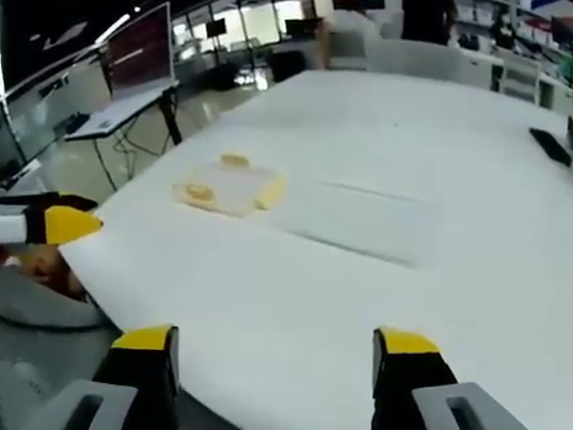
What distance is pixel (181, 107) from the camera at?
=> 4093 mm
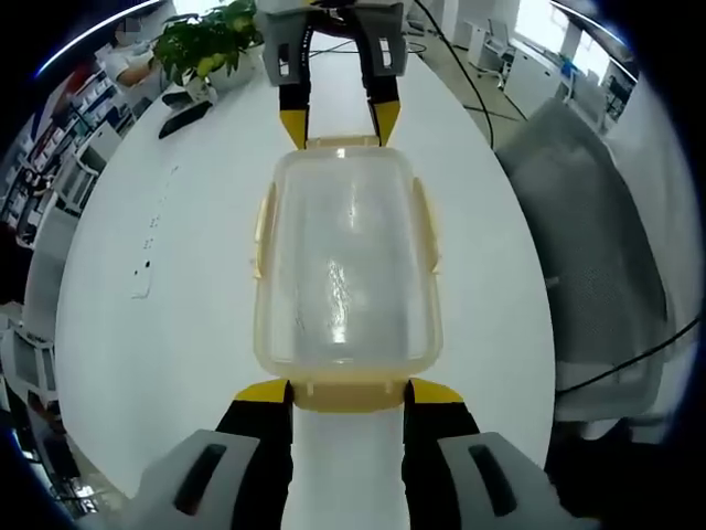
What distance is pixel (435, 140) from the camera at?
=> 319 mm
